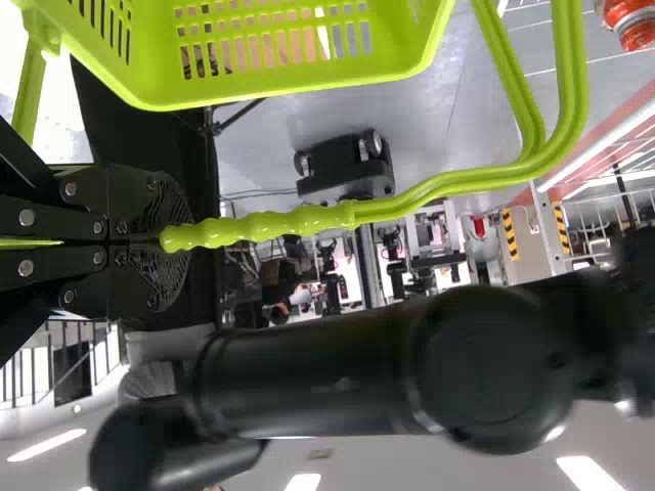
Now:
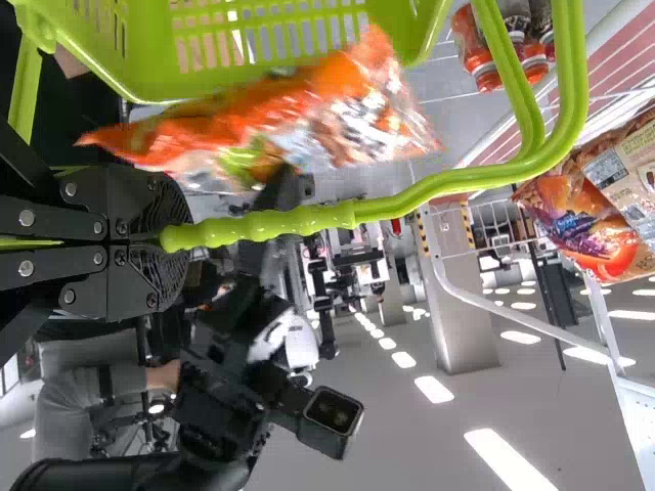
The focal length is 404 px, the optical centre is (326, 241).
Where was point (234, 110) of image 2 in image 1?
moved
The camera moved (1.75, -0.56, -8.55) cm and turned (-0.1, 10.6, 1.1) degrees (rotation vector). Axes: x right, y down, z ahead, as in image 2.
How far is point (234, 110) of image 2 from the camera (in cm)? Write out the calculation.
Same point in image 1: it moved, so can't triangulate
Estimated depth ~ 20.9 cm
